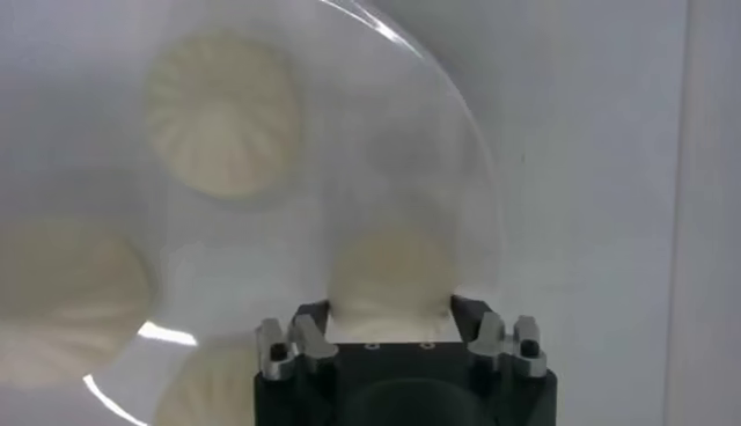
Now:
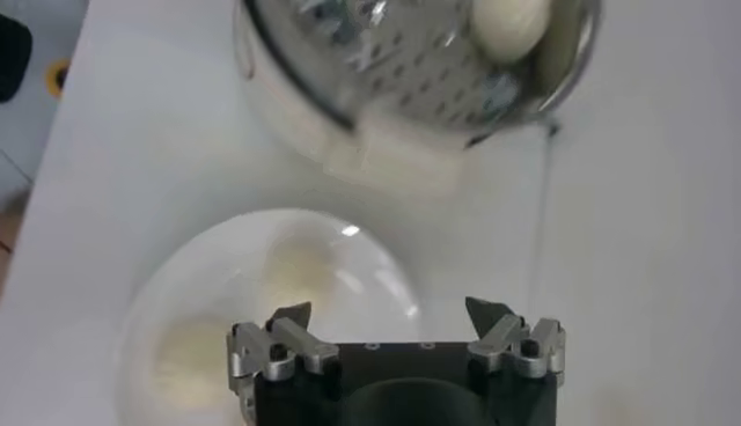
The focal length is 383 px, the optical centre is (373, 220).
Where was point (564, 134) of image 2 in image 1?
out of view
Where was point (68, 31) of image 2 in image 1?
out of view
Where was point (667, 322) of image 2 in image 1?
out of view
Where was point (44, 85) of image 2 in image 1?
out of view
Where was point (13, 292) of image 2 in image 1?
out of view
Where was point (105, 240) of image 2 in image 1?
out of view
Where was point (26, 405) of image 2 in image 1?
out of view
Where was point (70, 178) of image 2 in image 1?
out of view
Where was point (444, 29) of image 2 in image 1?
out of view
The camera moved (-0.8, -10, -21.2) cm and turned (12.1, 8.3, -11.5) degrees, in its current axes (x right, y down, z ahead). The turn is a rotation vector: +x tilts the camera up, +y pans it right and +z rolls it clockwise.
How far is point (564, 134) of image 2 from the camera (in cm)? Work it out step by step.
Same point in image 1: out of view, so can't triangulate
Estimated depth ≈ 58.1 cm
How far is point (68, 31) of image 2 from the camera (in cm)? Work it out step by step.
Same point in image 1: out of view, so can't triangulate
Estimated depth ≈ 75.4 cm
